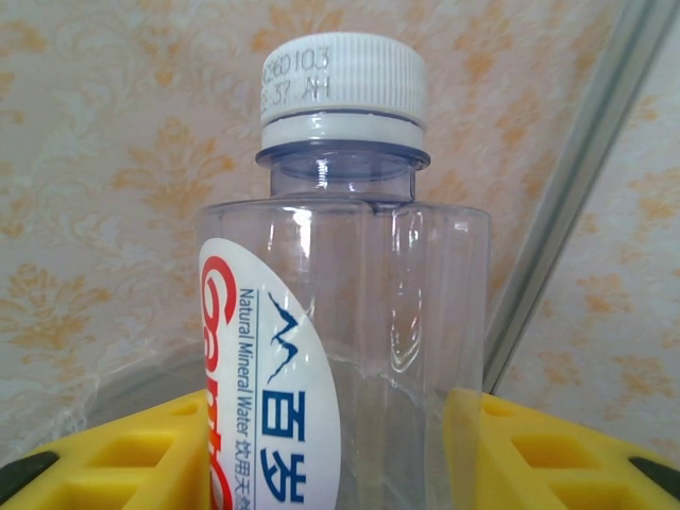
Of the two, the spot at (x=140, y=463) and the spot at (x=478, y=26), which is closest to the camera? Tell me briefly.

Should be the spot at (x=140, y=463).

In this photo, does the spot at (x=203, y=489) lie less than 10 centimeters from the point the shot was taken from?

Yes

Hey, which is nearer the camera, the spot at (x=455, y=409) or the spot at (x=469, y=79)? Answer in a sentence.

The spot at (x=455, y=409) is nearer the lens.

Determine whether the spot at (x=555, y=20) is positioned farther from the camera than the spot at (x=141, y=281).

Yes

